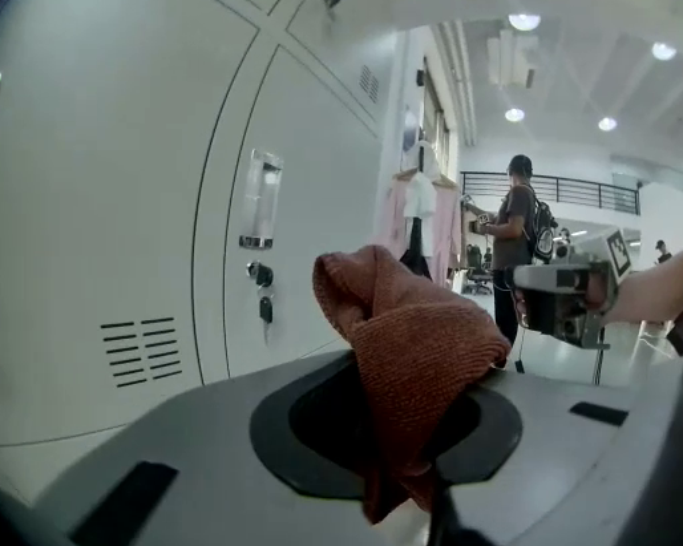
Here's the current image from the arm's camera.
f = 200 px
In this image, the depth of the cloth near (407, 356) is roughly 2.9 inches.
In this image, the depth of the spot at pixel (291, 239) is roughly 9.9 inches.
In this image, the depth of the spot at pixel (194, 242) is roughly 6.5 inches.
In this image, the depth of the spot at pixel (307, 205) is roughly 10.1 inches.
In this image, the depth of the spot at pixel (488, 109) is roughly 119.3 inches.
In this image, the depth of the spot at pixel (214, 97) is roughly 5.3 inches.
